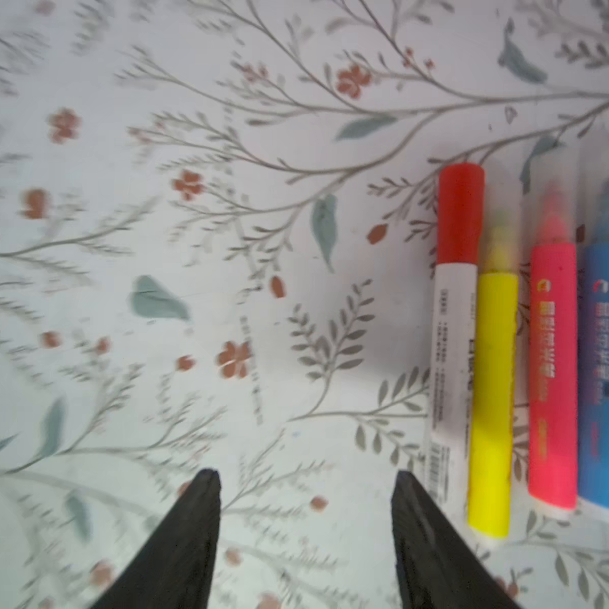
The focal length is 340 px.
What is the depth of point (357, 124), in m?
0.157
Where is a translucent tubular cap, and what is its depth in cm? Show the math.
Location: (554, 166)
Edge pixels: (552, 243), (554, 148)
Size in the image = sqrt((554 - 552)^2 + (243 - 148)^2) = 95 px
True size: about 3.8 cm
Distance = focal length * true size / size in the image = 340 * 3.8 / 95 = 13.6 cm
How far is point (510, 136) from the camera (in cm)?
15.0
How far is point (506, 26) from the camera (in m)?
0.153
